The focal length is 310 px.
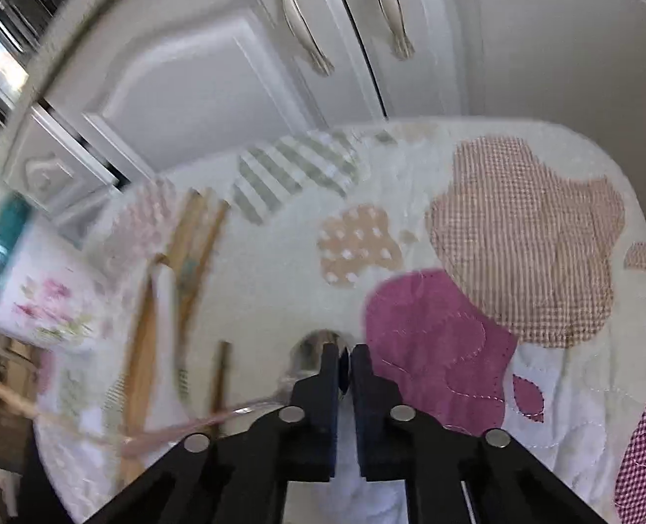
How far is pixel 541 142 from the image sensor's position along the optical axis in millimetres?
147

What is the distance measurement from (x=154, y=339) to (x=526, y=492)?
216 mm

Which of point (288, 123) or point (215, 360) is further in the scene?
point (288, 123)

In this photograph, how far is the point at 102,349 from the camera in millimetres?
210

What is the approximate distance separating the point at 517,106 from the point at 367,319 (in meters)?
0.246

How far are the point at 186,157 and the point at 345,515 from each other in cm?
42.3

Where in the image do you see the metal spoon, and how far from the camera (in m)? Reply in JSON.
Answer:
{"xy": [310, 346], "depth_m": 0.144}

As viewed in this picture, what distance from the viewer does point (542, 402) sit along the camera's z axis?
0.090 meters

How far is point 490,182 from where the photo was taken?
0.485 feet

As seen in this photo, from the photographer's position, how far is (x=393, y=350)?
0.128 meters

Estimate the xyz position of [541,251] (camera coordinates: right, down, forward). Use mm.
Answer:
(105, -6, 121)

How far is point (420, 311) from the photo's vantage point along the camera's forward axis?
0.434ft

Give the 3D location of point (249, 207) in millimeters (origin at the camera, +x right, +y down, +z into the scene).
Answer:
(-52, -38, 209)

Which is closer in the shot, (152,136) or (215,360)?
(215,360)

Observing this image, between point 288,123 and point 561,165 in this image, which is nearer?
point 561,165

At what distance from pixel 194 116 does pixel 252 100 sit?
0.082 m

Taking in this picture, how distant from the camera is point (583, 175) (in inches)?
4.95

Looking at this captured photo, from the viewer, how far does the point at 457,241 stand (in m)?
0.141
